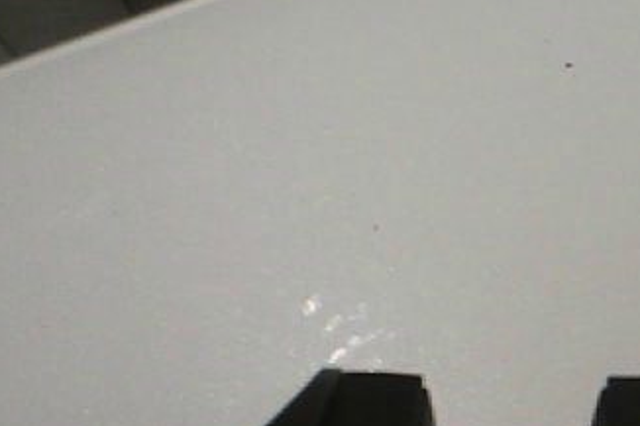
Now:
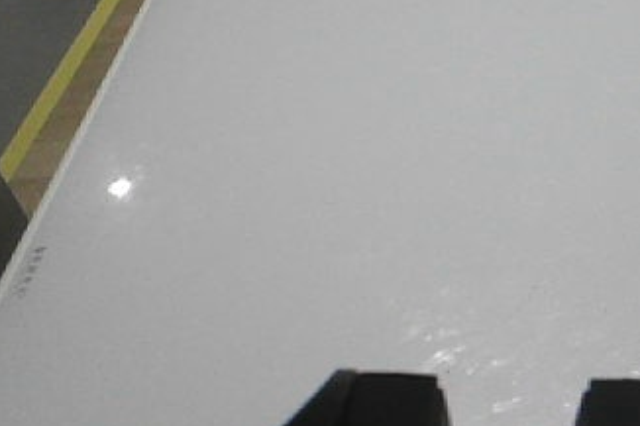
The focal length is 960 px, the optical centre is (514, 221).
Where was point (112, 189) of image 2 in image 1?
out of view
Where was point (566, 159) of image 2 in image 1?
out of view
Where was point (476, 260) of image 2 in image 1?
out of view
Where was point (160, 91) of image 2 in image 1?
out of view
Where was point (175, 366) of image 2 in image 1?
out of view
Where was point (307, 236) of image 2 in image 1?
out of view
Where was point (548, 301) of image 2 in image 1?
out of view
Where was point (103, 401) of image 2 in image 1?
out of view
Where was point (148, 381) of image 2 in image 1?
out of view
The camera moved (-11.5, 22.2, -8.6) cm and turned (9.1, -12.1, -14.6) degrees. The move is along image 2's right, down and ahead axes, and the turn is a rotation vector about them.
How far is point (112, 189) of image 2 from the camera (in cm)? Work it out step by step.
In image 1: out of view, so can't triangulate
Estimated depth: about 64.3 cm
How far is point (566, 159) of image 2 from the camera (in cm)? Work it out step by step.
In image 1: out of view, so can't triangulate
Estimated depth: about 59.9 cm
